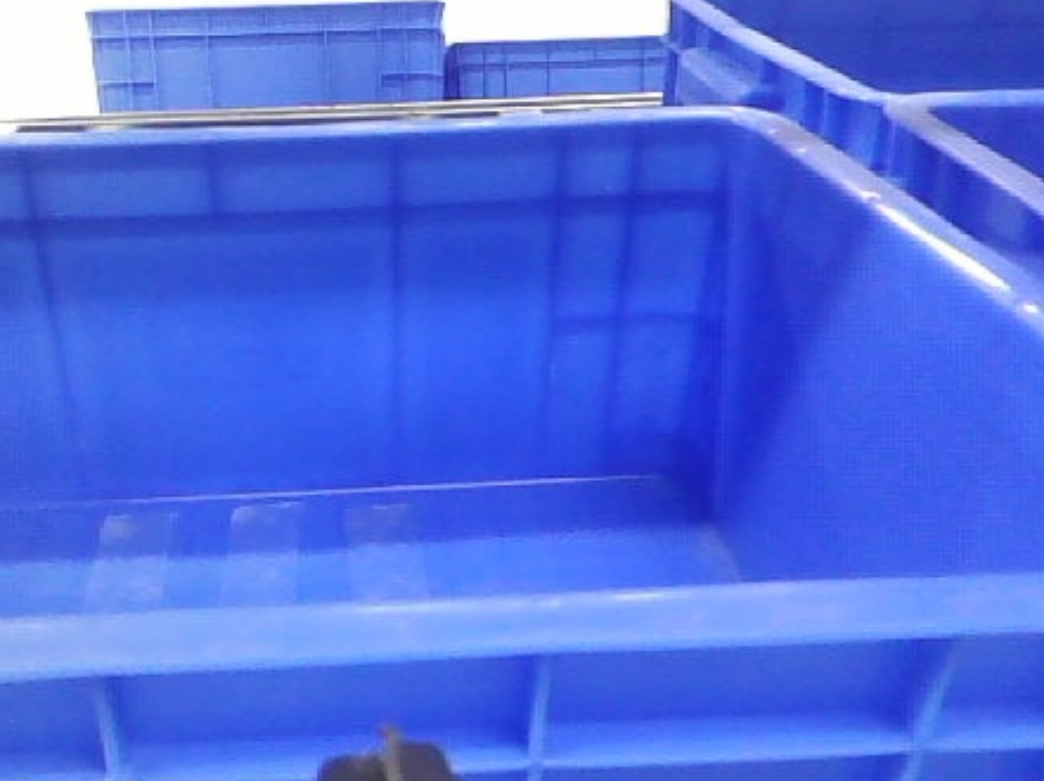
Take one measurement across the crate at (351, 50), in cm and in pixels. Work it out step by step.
Physical size ≈ 36.1 cm
Edges: (96, 61), (442, 51)
Size in the image = √((442 - 96)² + (61 - 51)²) = 346 px
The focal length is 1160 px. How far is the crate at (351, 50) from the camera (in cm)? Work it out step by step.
Depth = focal length · physical size / size in the image = 1160 · 36.1 / 346 = 121.0 cm
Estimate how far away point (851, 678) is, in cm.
18.0
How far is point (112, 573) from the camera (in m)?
0.458
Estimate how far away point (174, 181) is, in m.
0.429
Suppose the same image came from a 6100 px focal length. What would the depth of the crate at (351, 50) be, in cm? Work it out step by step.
Depth = focal length · physical size / size in the image = 6100 · 36.1 / 346 = 636.4 cm
